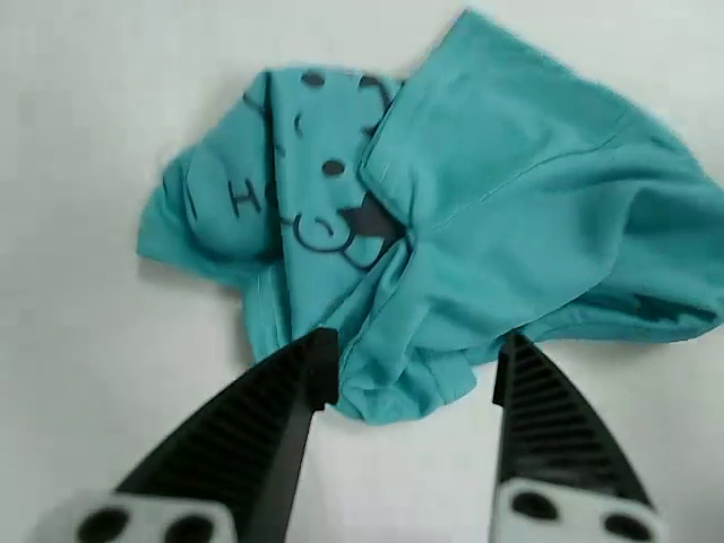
Estimate how far from the lens pixel (272, 79) is.
Answer: About 26.2cm
What depth would a depth sensor at the camera report for pixel (375, 41)?
Answer: About 27.2cm
Tell me the distance from the camera to pixel (413, 353).
Answer: About 26.9cm
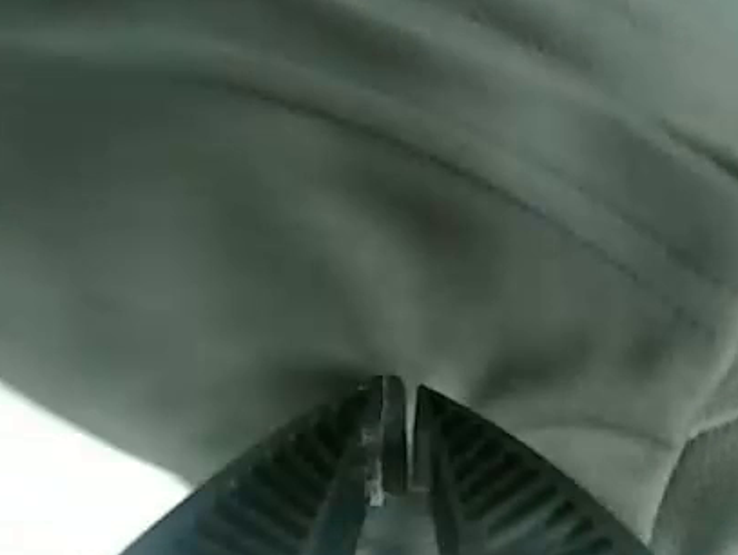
Estimate how far from the lens pixel (19, 298) is.
Answer: About 13.6cm
What depth would a depth sensor at the camera report for pixel (472, 545)?
Answer: About 9.3cm
Tell me the distance from the camera to pixel (651, 343).
Answer: About 13.2cm
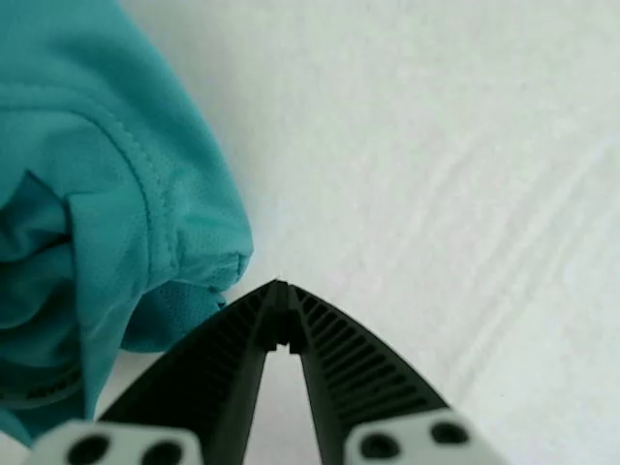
Estimate how far from the lens pixel (567, 331) is.
Answer: About 15.2cm
What depth would a depth sensor at the camera report for pixel (134, 82)?
Answer: About 10.1cm
Tell me the distance from the camera to pixel (98, 227).
Answer: About 10.6cm
